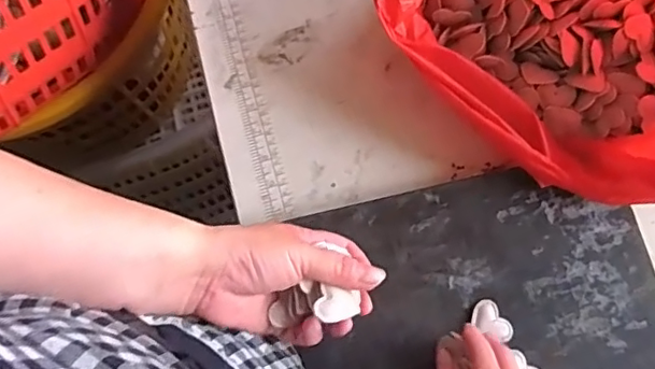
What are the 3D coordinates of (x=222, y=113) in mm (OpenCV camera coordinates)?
(-96, -68, 576)

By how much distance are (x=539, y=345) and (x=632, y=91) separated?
0.724 ft

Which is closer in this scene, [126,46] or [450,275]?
[450,275]

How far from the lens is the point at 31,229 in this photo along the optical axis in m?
0.352

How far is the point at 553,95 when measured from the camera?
0.491m

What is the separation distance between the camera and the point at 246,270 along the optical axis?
0.399 metres

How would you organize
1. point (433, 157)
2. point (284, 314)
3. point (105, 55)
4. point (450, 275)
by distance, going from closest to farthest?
point (284, 314), point (450, 275), point (433, 157), point (105, 55)

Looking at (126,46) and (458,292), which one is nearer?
(458,292)

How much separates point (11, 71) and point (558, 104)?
0.534 meters

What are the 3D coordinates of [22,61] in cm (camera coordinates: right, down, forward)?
(-30.6, -12.7, 64.9)

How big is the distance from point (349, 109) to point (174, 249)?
0.233 meters

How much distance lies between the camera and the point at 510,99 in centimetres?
45.6

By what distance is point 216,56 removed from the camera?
23.08 inches

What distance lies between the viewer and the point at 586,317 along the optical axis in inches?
18.02

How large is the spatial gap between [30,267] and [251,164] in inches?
9.16

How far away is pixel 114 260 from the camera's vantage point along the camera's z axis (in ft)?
1.222

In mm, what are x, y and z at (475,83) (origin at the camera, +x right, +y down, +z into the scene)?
(118, -80, 460)

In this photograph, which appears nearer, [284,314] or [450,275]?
[284,314]

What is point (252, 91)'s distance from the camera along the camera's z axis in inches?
22.58

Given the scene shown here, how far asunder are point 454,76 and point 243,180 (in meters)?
0.212

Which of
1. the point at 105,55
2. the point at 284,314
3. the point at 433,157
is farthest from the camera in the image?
the point at 105,55

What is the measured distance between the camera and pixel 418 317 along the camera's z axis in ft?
1.566

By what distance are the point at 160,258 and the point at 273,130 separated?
0.207 m
